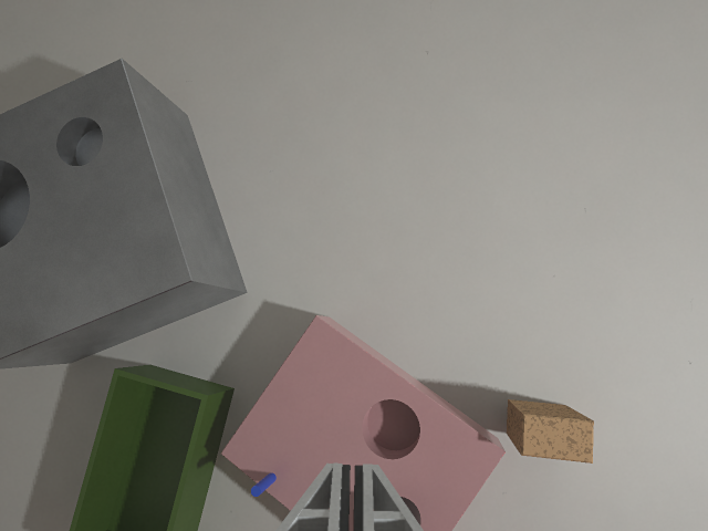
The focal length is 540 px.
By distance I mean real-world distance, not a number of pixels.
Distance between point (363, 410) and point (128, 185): 17.1 cm
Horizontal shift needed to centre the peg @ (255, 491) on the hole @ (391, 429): 7.0 cm
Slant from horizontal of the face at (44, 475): 0 deg
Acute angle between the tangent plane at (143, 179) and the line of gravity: 90 deg
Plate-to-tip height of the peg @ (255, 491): 2.5 cm
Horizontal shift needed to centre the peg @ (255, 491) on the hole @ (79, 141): 20.4 cm
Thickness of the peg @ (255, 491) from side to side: 0.5 cm
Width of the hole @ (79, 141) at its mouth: 2.7 cm
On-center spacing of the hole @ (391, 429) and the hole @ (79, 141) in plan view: 22.2 cm
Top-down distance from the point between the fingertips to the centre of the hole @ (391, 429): 1.5 cm
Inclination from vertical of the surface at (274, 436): 90 deg
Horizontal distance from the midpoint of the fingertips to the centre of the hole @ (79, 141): 21.6 cm
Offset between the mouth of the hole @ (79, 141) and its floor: 1.6 cm
